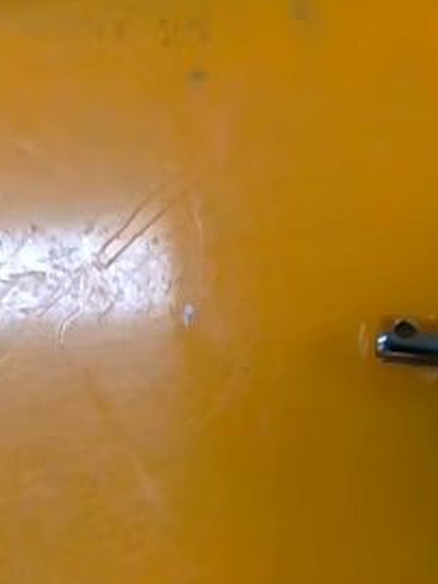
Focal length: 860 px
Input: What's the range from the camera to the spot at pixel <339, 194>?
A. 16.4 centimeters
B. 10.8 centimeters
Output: B. 10.8 centimeters
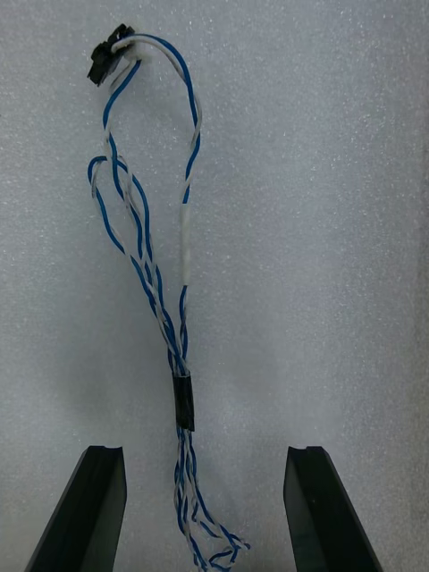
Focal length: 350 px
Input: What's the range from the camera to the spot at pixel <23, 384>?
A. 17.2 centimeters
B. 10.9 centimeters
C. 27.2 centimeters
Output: B. 10.9 centimeters
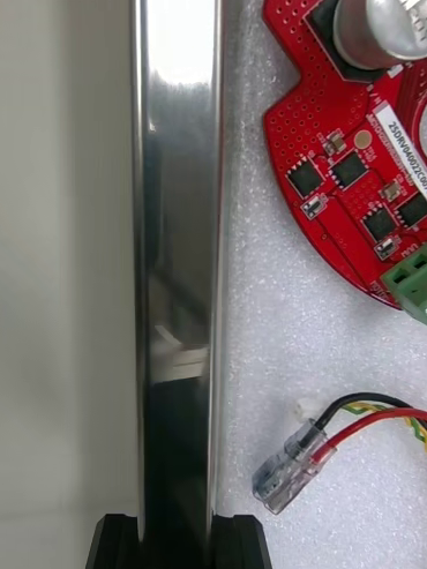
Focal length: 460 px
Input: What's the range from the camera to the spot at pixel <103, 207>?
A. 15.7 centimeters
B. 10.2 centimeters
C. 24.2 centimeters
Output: B. 10.2 centimeters
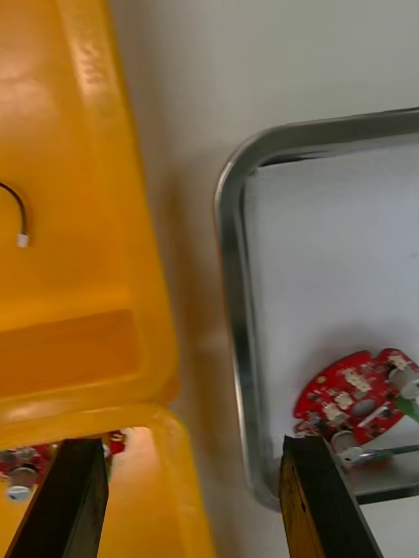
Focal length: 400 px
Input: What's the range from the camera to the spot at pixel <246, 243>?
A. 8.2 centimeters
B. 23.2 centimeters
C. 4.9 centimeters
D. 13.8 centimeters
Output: B. 23.2 centimeters
